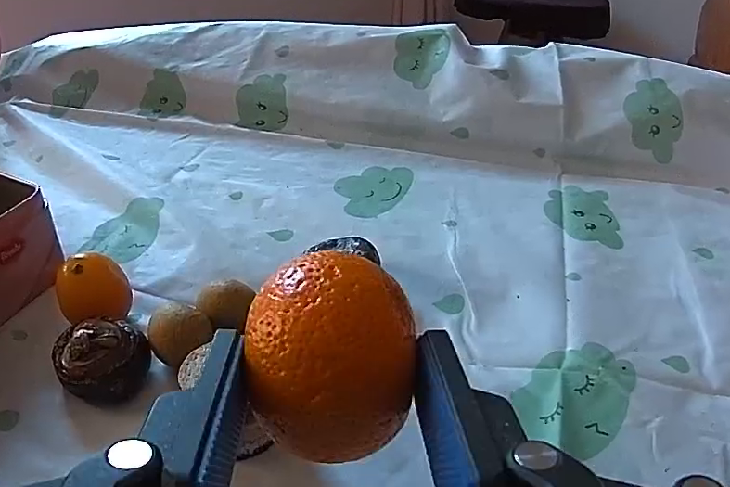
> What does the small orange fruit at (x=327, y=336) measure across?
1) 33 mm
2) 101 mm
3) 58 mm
1
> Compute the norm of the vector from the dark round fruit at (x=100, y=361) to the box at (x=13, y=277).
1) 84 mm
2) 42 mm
1
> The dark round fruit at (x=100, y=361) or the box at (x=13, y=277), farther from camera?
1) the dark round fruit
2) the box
2
